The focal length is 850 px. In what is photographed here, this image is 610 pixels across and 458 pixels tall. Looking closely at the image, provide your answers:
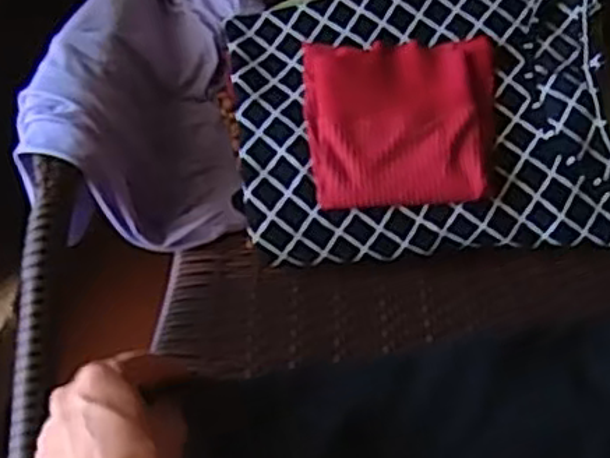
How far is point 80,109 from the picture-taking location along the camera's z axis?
705 mm

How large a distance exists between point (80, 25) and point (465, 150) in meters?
0.37

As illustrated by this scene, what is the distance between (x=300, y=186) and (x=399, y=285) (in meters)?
0.11

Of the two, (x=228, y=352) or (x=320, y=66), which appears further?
(x=320, y=66)

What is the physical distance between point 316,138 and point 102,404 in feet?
0.96

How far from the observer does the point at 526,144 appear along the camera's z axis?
668 millimetres

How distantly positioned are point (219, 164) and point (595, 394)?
403 millimetres

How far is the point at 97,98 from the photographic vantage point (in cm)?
72.5

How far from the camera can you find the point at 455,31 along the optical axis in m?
0.72

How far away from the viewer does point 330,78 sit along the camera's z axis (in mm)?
688

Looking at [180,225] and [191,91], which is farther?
[191,91]

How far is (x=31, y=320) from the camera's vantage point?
0.60m

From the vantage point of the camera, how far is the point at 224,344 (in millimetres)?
637

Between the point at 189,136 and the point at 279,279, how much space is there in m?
0.19

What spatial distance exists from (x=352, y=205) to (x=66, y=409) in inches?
10.78

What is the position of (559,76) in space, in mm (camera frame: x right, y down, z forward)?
(210, -127, 692)

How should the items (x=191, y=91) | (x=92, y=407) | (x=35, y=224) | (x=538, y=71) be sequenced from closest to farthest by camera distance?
(x=92, y=407)
(x=35, y=224)
(x=538, y=71)
(x=191, y=91)

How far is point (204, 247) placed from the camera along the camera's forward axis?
2.418ft

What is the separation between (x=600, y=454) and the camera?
498 mm

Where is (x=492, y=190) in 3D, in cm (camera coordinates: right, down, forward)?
(14.6, -3.1, 65.9)

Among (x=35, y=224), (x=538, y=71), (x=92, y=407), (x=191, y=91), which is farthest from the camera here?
(x=191, y=91)

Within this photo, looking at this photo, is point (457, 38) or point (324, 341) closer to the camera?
point (324, 341)

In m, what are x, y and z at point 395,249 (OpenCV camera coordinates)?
(0.072, 0.016, 0.678)
